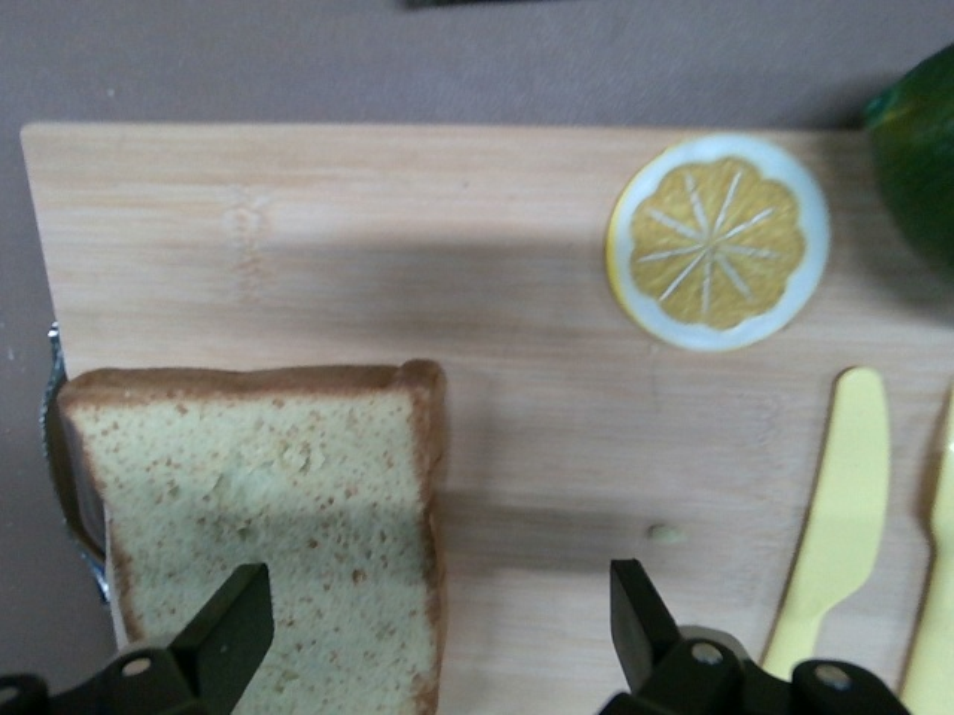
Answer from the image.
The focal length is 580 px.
Operator: lateral offset of the lemon slice seen at <717, 242> from the gripper fingers?
Robot: Right by 0.075 meters.
Operator: move needed by the fingertips to reach the yellow knife seen at <832, 507>, gripper frame
Robot: Right by 0.117 meters, up by 0.014 meters, forward by 0.010 meters.
Operator: What's the distance to the lemon slice seen at <717, 242> from the camera position?
Robot: 0.155 meters.
